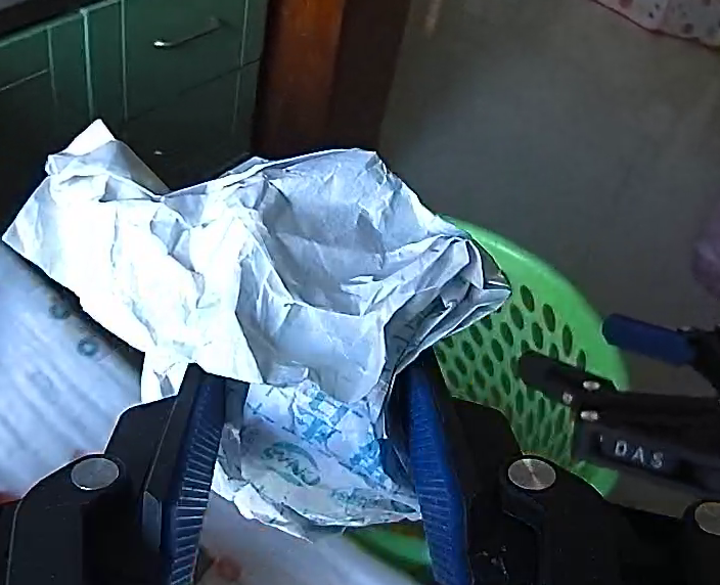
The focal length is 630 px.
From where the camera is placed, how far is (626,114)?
2.378 metres

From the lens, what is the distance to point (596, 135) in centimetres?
219.7

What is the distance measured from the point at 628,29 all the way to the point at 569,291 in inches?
133.71

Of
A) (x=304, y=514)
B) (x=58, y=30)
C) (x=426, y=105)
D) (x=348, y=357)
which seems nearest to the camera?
(x=348, y=357)

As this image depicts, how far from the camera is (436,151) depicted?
6.246ft

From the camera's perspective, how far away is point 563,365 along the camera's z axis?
0.946 feet

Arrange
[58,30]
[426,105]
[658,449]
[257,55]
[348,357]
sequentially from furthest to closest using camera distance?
[426,105] → [257,55] → [58,30] → [658,449] → [348,357]

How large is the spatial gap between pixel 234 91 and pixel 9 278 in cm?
83.6

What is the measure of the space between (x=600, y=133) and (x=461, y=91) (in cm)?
56.1

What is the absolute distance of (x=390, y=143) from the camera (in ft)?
6.181

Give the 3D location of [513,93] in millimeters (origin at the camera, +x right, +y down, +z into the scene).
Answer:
(603, -749, 2299)

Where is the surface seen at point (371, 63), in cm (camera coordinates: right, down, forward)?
(2.7, -45.6, 121.0)

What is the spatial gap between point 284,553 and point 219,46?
0.900m

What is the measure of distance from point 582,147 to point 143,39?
1.706 m

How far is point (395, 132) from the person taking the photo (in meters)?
1.942

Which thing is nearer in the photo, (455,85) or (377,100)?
(377,100)

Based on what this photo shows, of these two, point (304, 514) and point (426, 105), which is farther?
point (426, 105)

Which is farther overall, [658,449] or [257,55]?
[257,55]

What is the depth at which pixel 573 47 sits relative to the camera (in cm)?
278.2

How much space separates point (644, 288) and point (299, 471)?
5.642 feet

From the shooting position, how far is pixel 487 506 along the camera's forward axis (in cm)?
8.2

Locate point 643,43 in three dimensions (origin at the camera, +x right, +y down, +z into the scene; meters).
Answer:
(1.615, -1.322, 3.074)

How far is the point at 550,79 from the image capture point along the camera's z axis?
245.7 centimetres
